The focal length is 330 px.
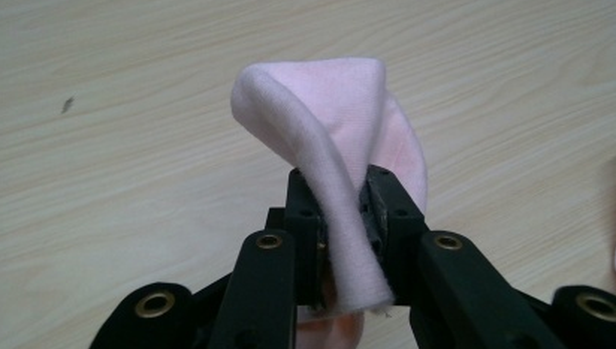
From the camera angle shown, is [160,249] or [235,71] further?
[235,71]

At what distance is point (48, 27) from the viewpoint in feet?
0.949

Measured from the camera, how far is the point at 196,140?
23.6 centimetres

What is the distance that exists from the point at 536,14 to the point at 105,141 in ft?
1.300

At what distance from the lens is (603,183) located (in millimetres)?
222

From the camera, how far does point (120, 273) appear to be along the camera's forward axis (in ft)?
0.628

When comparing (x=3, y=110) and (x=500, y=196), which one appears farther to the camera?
(x=3, y=110)

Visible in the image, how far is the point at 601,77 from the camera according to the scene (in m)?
0.270

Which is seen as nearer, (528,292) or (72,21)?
(528,292)

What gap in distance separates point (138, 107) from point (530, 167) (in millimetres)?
293

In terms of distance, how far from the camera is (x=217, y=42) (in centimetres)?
28.4

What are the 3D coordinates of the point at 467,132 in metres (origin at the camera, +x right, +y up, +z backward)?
(0.119, 0.031, -0.241)

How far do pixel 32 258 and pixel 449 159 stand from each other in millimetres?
276

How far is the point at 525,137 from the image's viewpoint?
240 mm

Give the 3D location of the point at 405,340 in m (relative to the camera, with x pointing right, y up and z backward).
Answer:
(0.054, -0.091, -0.176)

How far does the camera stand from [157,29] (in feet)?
0.956

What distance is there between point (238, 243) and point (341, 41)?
196 millimetres
